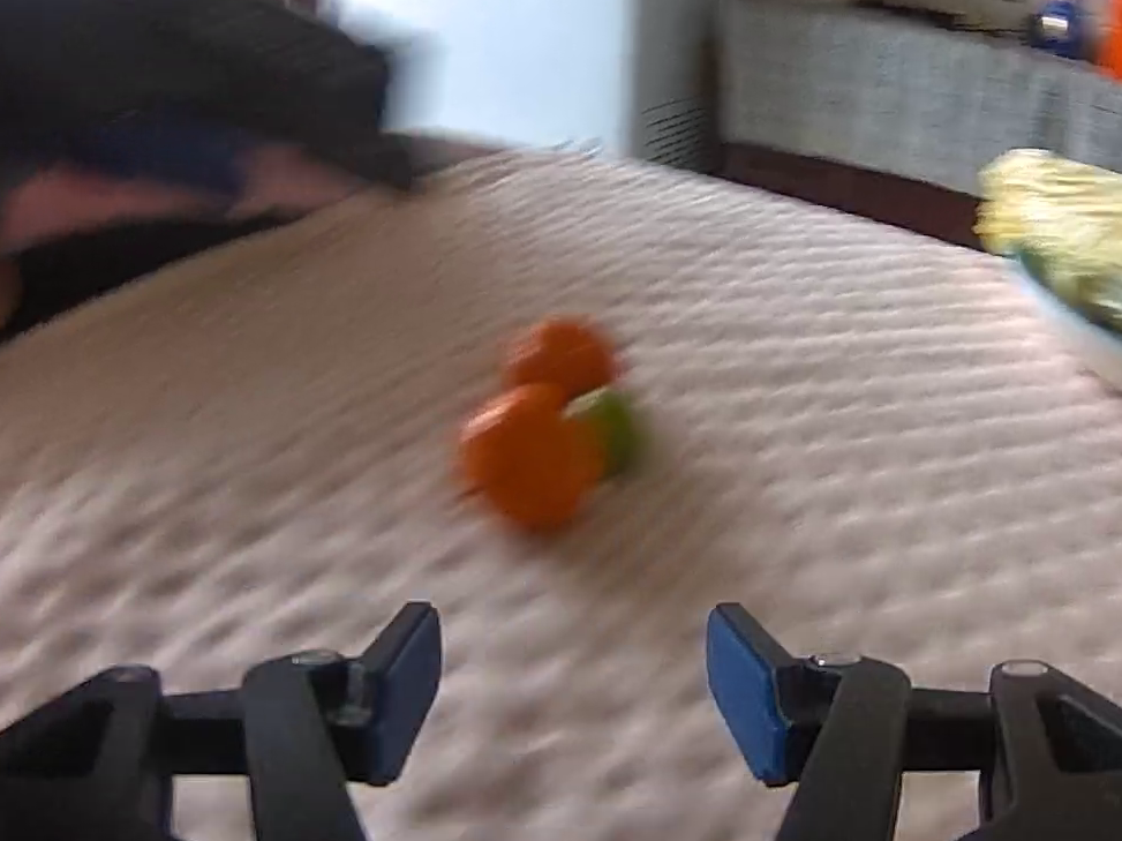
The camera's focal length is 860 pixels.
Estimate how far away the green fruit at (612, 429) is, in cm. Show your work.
True span ~ 2.5 cm
Endpoints: (588, 393), (634, 462)
Span in the image = sqrt((634 - 588)**2 + (462 - 393)**2) = 83 px
Distance from the camera = focal length * true span / span in the image = 860 * 2.5 / 83 = 25.9 cm
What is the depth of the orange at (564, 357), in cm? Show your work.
True span ~ 3.6 cm
Endpoints: (511, 344), (616, 370)
Span in the image = sqrt((616 - 511)**2 + (370 - 344)**2) = 108 px
Distance from the camera = focal length * true span / span in the image = 860 * 3.6 / 108 = 28.7 cm
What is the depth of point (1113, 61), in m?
1.314
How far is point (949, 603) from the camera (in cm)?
22.0
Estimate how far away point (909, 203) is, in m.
1.667
